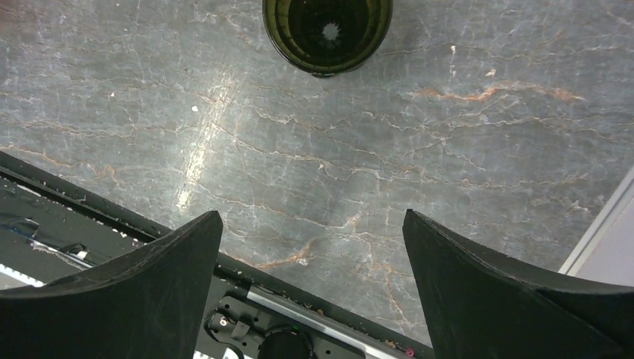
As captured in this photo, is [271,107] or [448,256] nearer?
[448,256]

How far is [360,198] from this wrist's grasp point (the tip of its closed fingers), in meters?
0.231

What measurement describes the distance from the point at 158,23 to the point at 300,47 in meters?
0.178

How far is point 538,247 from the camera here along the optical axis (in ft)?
1.218

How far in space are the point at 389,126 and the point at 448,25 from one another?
0.118 m

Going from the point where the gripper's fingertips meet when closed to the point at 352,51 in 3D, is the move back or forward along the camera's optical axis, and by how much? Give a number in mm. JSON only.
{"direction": "forward", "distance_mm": 131}

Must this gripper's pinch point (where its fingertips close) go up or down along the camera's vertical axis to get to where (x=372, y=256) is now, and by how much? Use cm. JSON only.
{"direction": "down", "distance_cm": 7.4}

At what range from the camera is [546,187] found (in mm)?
357

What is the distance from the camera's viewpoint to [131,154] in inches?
15.08

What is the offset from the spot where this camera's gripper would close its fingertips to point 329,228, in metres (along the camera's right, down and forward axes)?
(0.018, 0.040, 0.235)

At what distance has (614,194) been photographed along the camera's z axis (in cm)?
35.4

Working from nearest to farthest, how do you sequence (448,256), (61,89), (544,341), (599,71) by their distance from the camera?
(544,341)
(448,256)
(599,71)
(61,89)

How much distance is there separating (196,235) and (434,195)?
1.005 feet

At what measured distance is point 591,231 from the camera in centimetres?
36.5

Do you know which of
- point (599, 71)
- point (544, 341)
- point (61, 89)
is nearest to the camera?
point (544, 341)

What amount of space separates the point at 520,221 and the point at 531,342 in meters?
0.359

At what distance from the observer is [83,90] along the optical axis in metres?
0.371

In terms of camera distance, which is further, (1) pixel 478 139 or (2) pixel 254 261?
(2) pixel 254 261

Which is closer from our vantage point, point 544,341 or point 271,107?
point 544,341

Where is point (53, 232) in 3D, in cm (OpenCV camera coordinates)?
(-33.7, 6.8, 40.9)

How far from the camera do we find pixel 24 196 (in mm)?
403

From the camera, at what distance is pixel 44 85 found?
37.3cm

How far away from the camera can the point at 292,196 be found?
1.245 ft

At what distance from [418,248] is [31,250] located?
1.647ft

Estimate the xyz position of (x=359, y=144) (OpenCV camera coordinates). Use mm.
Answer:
(49, -40, 362)

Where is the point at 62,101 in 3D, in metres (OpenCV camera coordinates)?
(-0.299, -0.093, 0.376)

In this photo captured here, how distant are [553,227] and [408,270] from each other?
6.73 inches
